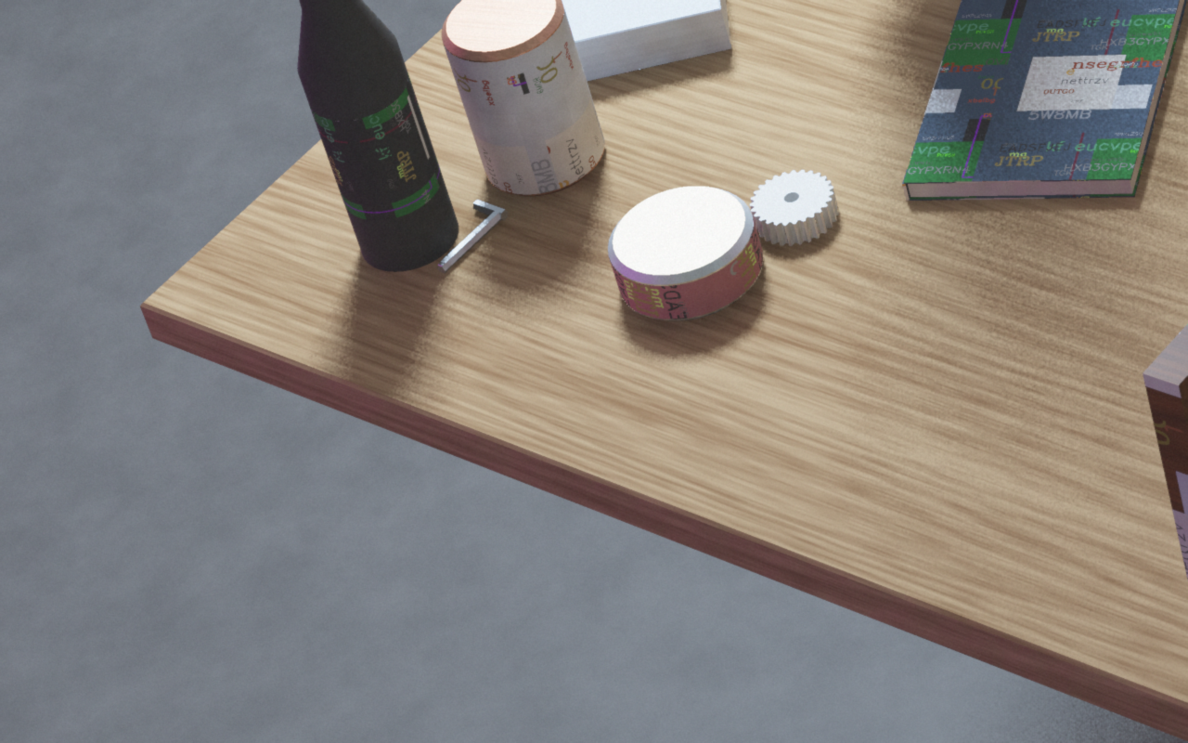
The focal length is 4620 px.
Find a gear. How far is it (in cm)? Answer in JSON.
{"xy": [794, 207], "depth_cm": 265.1}
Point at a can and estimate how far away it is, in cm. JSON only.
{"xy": [685, 254], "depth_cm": 261.2}
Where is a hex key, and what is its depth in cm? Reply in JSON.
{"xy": [475, 234], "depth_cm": 272.0}
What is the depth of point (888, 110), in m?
2.725
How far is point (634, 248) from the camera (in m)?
2.627
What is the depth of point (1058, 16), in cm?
273.1
